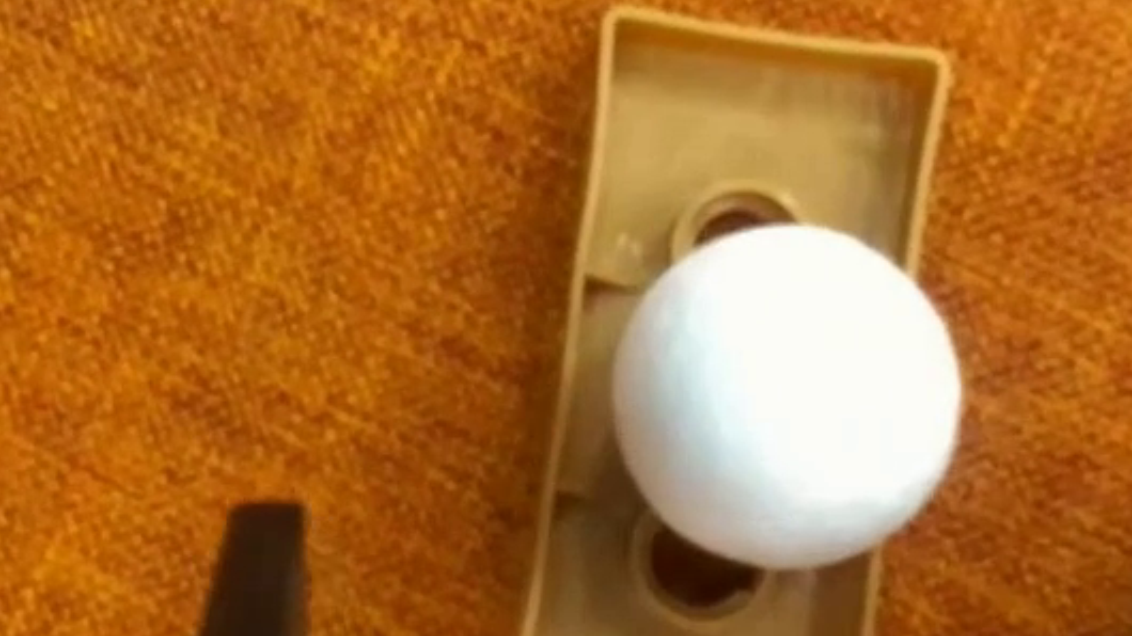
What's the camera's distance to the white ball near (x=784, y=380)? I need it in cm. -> 15.6 cm
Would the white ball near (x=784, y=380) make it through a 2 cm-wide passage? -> nope
